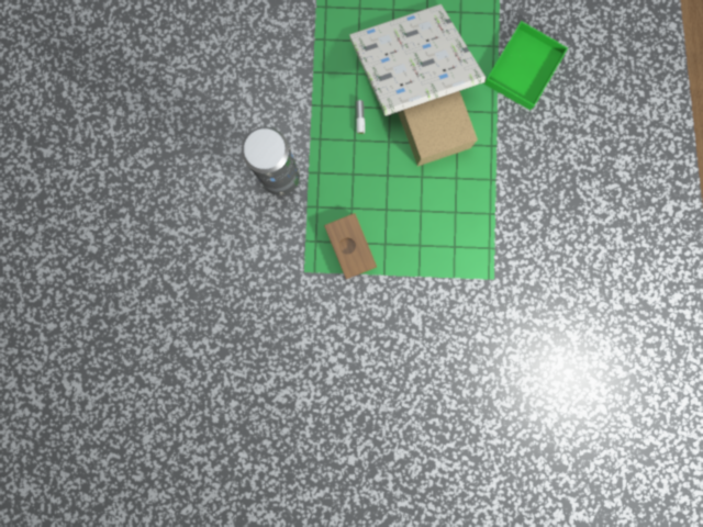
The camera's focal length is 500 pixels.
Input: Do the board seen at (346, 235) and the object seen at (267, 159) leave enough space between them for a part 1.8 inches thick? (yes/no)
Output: yes
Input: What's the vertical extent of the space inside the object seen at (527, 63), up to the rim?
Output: 0.6 inches
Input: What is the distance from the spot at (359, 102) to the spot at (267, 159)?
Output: 7.7 inches
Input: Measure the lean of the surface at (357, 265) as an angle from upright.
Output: 90 deg
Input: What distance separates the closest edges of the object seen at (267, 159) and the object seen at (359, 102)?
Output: 3.7 inches
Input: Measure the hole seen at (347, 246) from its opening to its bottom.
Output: 0.3 inches
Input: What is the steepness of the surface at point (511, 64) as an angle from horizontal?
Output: 0 deg
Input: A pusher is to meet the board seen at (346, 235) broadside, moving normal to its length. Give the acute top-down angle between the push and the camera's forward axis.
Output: 68 deg
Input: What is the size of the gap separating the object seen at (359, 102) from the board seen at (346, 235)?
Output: 4.4 inches
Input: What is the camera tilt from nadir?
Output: 4 deg
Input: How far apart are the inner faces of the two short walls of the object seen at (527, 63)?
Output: 3.6 inches
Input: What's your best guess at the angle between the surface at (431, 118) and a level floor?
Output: 0 deg
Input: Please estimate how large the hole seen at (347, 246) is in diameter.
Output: 0.9 inches
